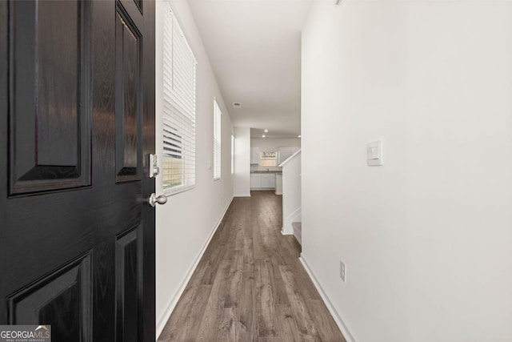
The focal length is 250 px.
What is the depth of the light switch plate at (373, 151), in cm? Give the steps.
Opposite edges: (374, 140), (375, 166)
True size ≈ 11.9 cm
Size in pixels = √((375 − 374)² + (166 − 140)²) = 26 px
Depth = focal length × true size / size in pixels = 250 × 11.9 / 26 = 114.4 cm
